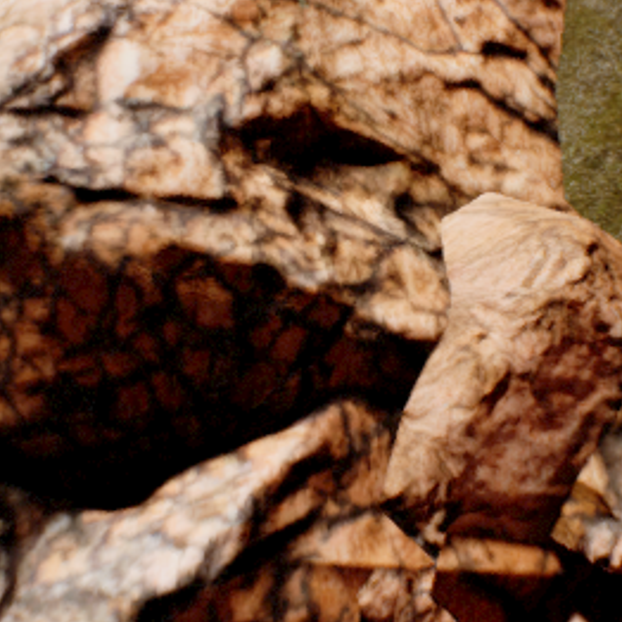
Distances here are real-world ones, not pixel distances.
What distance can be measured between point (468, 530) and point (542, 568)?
87 cm

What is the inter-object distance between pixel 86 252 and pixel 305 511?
330 cm

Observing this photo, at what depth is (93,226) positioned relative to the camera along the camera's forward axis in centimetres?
749

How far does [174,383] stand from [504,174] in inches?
202

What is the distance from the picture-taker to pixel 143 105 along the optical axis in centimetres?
787

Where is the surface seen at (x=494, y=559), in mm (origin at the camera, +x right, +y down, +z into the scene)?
(1859, 2455, 8077)

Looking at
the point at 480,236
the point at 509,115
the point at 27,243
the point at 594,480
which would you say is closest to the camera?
the point at 27,243

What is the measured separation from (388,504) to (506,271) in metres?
2.69

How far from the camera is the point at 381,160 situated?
8.95 meters

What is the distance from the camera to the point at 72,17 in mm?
8262

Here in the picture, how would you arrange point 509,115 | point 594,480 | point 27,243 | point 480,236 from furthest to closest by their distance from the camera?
point 509,115 → point 480,236 → point 594,480 → point 27,243

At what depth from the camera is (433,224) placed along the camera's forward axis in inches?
357

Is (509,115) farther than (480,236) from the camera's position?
Yes

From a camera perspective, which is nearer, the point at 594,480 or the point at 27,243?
the point at 27,243

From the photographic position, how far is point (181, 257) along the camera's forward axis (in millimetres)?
7559

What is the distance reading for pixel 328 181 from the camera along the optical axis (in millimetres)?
8550

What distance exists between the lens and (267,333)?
7630 millimetres

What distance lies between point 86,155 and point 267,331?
2572 mm

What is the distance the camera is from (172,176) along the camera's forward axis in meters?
7.69

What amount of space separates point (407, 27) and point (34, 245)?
606cm

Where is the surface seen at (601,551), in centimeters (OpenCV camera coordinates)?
(280, 226, 768)

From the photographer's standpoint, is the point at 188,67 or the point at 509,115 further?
the point at 509,115

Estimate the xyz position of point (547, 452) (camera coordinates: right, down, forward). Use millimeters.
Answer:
(2406, 1388, 8015)
